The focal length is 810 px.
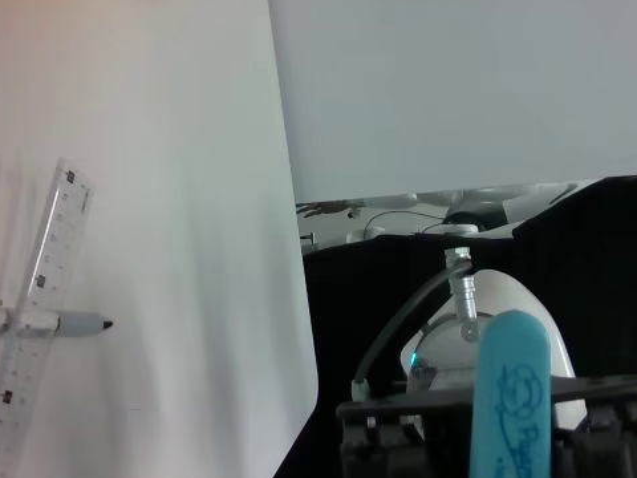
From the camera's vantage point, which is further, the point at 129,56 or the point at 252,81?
the point at 252,81

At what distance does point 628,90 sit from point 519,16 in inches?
4.47

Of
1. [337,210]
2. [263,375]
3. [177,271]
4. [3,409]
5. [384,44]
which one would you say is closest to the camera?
[3,409]

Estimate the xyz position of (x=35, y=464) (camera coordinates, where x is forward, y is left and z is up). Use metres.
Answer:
(0.362, 0.126, -0.100)

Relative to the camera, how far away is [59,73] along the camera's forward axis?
1.318 feet

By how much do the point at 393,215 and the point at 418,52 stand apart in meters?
1.471

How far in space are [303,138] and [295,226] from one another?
8.7 centimetres

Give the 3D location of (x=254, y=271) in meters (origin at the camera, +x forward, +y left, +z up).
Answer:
(0.652, 0.052, -0.026)

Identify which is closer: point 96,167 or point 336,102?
point 96,167

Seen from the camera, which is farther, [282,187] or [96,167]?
[282,187]

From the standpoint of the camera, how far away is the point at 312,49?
76.0cm

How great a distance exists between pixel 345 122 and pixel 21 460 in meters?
0.490

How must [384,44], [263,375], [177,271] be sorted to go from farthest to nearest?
[384,44], [263,375], [177,271]

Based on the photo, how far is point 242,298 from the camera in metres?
0.621

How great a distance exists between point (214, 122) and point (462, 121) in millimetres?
261

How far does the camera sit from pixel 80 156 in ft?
1.359

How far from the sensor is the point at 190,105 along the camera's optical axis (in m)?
0.555

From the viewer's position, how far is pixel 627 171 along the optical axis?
728 mm

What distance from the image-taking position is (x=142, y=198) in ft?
1.560

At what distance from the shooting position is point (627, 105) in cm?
71.2

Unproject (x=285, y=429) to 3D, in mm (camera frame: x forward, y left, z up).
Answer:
(701, 28, -164)

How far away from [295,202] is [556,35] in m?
0.287

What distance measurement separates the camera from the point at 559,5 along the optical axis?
2.309 feet
